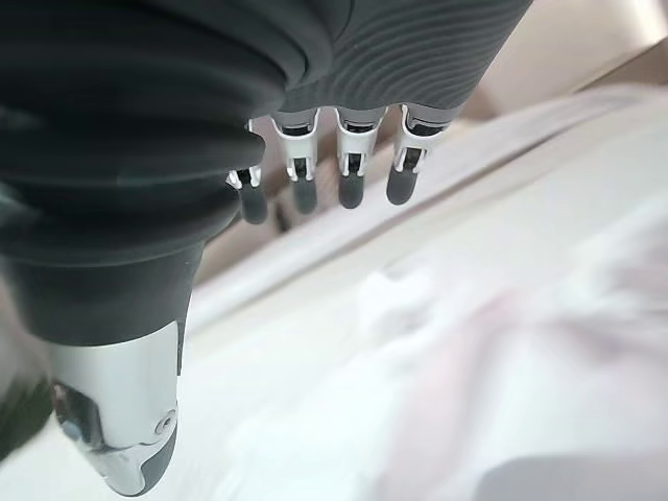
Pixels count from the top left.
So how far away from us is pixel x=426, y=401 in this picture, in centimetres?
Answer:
Estimated at 17.7 cm.
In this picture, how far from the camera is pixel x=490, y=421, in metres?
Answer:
Pixel x=490, y=421 sits about 0.159 m away.
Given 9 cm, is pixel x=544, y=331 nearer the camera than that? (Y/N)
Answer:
N
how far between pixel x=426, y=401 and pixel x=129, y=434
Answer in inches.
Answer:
That's roughly 5.8 in.
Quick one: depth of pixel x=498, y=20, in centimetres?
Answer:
About 6.4 cm from the camera.
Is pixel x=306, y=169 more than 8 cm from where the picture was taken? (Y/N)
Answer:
Y
